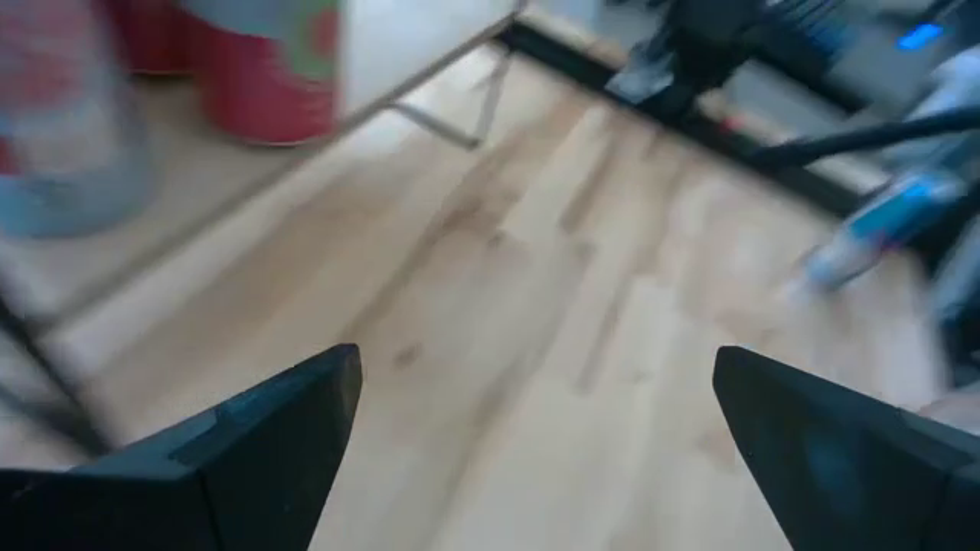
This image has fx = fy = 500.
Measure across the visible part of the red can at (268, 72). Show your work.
Physical size ≈ 5.8 cm
Endpoints: (195, 72), (334, 72)
Apparent size = 334 - 195 = 139 px
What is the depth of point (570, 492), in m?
0.32
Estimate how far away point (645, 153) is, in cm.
61.1
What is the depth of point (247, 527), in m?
0.07
